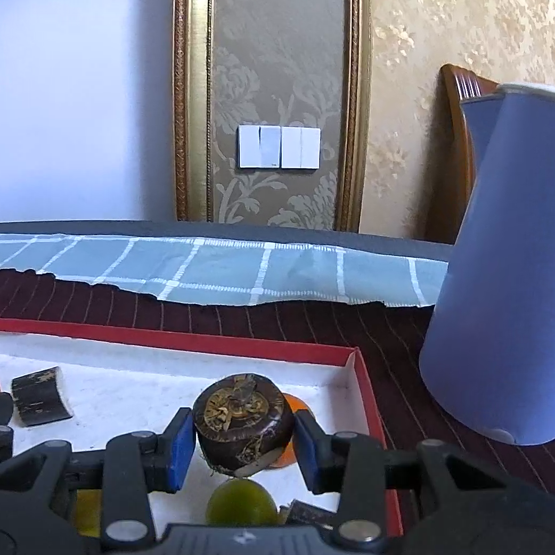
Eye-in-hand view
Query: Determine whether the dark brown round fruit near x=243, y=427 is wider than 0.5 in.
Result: yes
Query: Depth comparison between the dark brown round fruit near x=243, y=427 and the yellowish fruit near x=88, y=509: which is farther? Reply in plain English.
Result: Comparing how far the dark brown round fruit near x=243, y=427 and the yellowish fruit near x=88, y=509 are from the camera, the farther is the yellowish fruit.
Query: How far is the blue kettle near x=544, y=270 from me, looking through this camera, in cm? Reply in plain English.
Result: In this image, the depth of the blue kettle near x=544, y=270 is roughly 18.1 cm.
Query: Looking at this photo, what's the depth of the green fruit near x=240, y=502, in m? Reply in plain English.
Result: The green fruit near x=240, y=502 is at a depth of 0.164 m.
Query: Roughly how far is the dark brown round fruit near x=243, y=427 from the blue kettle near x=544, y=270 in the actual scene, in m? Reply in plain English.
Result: The dark brown round fruit near x=243, y=427 and the blue kettle near x=544, y=270 are 0.193 m apart.
